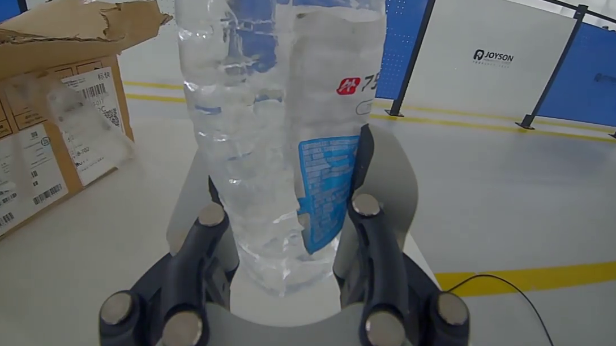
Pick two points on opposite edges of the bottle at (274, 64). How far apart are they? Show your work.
True size ~ 6.1 cm
Endpoints: (181, 72), (382, 56)
Size in the image = sqrt((382 - 181)**2 + (72 - 56)**2) = 202 px
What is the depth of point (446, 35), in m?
2.11
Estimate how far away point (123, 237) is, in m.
0.29
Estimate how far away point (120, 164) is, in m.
0.37
